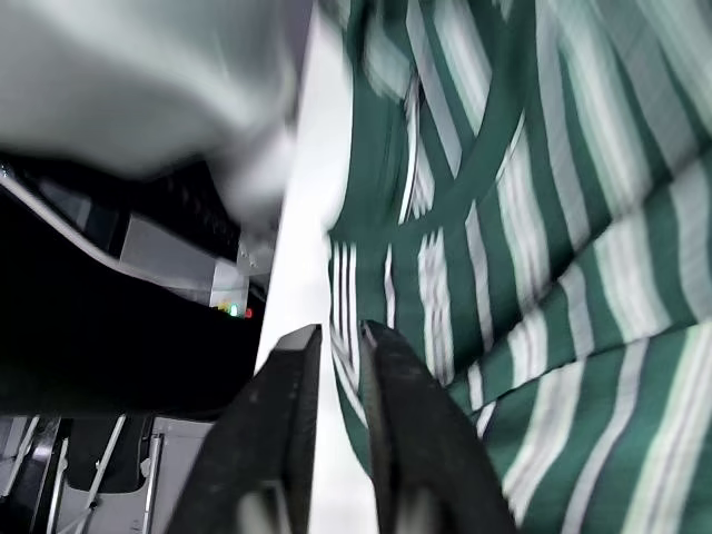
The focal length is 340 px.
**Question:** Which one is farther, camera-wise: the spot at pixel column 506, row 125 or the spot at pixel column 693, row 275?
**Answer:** spot at pixel column 506, row 125

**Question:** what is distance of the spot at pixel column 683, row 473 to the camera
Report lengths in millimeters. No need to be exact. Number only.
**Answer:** 131

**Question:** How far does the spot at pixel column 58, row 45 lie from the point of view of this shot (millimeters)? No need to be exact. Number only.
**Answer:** 166

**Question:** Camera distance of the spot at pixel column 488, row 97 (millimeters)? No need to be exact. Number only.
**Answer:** 179

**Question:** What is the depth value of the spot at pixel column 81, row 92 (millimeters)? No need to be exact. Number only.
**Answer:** 194

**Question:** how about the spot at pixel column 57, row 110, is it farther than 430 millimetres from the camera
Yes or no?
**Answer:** no

